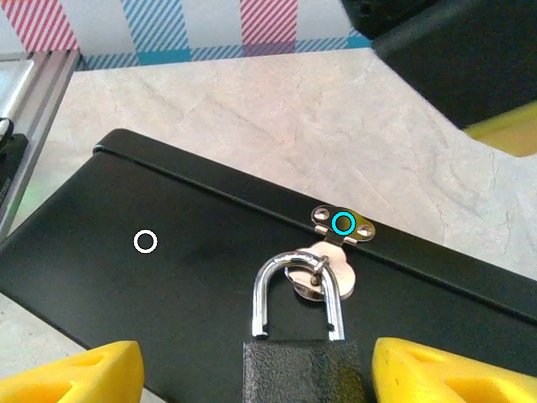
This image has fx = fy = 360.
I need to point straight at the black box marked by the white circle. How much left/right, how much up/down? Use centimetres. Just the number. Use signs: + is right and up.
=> (-4.1, +0.6)
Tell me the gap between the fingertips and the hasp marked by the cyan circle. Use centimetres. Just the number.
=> 6.0
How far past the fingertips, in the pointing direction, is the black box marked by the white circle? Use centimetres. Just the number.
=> 5.1
